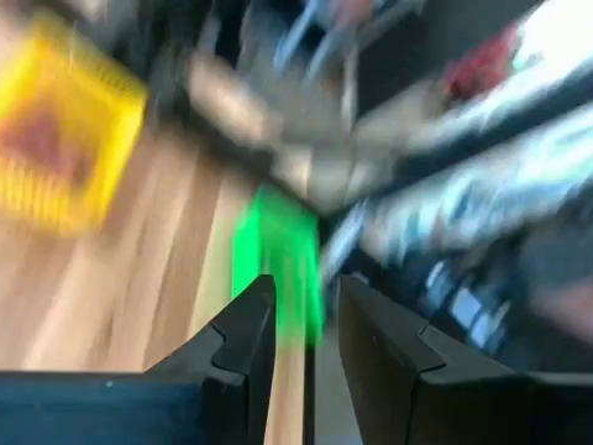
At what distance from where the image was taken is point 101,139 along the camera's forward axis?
0.40m

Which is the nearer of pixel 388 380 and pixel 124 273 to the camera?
pixel 388 380

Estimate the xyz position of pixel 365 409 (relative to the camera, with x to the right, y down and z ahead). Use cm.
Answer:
(1.4, 3.9, 8.3)

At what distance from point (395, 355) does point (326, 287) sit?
0.54m

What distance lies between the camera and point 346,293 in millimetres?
93

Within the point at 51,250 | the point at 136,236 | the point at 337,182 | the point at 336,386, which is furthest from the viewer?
the point at 337,182

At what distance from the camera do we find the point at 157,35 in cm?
42.5

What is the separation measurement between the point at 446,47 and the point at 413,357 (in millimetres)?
3045

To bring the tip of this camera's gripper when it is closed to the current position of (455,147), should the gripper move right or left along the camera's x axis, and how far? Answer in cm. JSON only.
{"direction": "right", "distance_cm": 19.7}

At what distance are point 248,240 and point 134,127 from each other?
0.602 feet

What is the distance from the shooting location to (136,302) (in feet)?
1.20

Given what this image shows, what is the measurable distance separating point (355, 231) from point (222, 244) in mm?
219

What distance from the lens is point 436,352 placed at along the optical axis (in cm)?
6.6

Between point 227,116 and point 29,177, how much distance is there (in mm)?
342

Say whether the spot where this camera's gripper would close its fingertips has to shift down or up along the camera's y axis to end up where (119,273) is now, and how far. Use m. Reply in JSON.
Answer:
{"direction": "down", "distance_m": 0.028}

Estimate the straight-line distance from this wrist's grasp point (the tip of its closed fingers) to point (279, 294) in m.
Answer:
0.41

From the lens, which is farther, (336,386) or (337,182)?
(337,182)

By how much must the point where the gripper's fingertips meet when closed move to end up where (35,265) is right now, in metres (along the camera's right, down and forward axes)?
(-0.215, 0.014, 0.199)

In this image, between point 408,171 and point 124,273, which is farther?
point 408,171

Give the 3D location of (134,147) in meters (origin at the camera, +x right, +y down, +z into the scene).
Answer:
(-0.182, -0.083, 0.437)

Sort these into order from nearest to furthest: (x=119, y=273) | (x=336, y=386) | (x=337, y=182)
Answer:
1. (x=119, y=273)
2. (x=336, y=386)
3. (x=337, y=182)

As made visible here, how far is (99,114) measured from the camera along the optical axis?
398 millimetres

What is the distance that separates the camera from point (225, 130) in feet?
1.83

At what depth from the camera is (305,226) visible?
56.1 centimetres

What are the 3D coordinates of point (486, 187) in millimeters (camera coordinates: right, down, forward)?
(366, -68, 795)

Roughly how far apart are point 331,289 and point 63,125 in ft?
1.34

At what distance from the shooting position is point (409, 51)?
3.09 m
